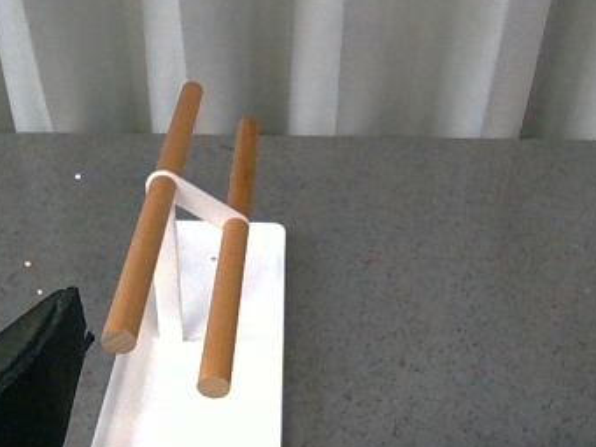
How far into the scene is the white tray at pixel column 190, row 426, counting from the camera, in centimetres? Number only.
42.6
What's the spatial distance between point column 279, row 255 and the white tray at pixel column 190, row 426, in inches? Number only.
6.7
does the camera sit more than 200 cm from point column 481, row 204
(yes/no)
no
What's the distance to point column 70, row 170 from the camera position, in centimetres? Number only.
65.5
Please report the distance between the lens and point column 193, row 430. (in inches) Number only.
16.7
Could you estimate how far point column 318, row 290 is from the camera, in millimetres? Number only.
534
